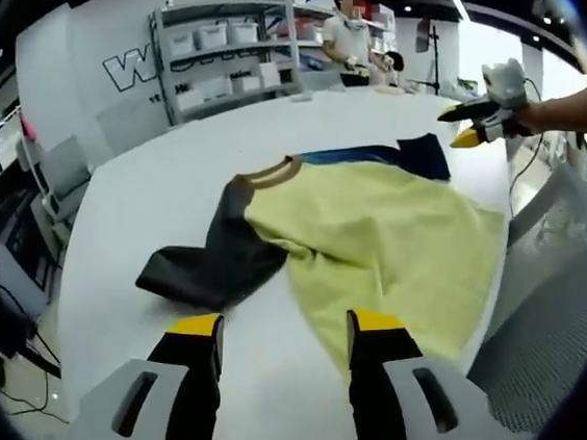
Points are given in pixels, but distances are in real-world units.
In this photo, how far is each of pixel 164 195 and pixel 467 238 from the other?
0.547 meters

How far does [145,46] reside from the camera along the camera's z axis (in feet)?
4.780

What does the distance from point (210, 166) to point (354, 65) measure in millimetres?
1491

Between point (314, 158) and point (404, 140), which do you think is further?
point (314, 158)

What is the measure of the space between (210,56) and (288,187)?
2776mm

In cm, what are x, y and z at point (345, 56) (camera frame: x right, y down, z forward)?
(42.0, -125.9, 134.0)

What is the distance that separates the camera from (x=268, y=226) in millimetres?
275

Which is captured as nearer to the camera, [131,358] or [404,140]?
[131,358]

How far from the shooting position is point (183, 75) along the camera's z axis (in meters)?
1.967

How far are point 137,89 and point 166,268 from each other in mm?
2640

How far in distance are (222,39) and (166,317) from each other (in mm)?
2381

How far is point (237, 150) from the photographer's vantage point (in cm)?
54.2

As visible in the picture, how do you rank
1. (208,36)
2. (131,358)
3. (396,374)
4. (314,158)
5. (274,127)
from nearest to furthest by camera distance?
(396,374)
(131,358)
(314,158)
(274,127)
(208,36)

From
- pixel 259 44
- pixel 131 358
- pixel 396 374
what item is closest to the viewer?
pixel 396 374

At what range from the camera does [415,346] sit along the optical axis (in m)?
0.070

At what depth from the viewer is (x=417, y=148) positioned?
1.162ft

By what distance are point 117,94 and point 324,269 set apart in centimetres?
273.5

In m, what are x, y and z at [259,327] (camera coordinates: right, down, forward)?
(-0.031, 0.103, 0.194)

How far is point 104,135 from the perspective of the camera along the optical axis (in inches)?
36.44

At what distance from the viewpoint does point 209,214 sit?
0.338m

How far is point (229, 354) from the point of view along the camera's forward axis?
17.2 cm

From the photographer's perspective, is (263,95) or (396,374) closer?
(396,374)

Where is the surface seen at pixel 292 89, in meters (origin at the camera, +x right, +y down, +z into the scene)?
(0.012, -1.774, 2.653)
